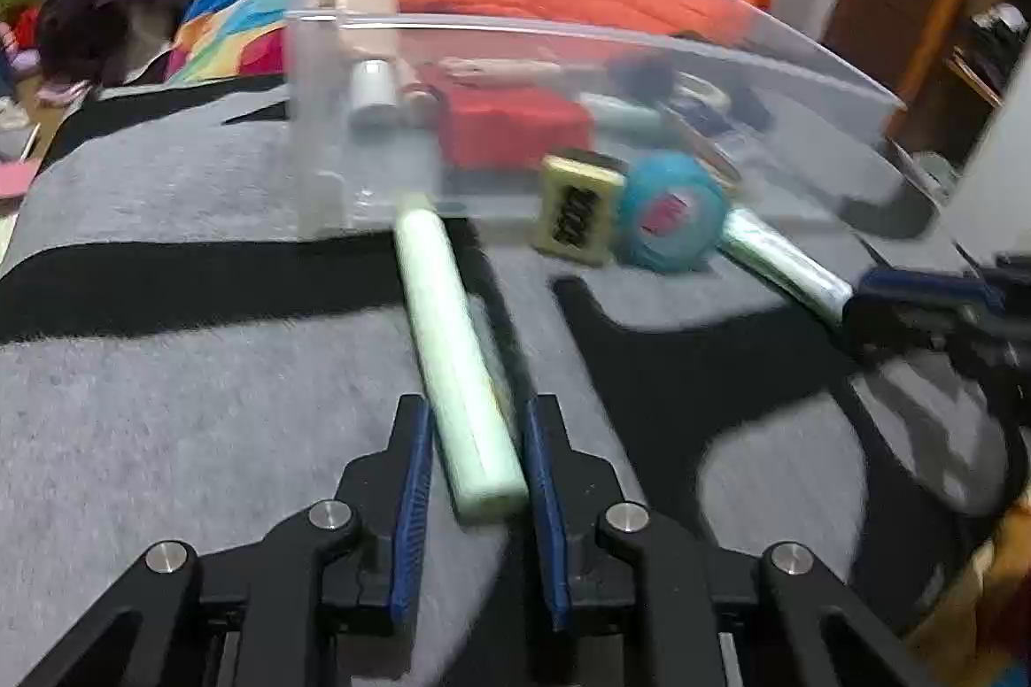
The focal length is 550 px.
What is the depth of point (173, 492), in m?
0.104
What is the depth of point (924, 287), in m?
0.139
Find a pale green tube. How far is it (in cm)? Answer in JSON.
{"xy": [483, 469], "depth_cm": 11.0}
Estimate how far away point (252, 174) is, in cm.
19.1
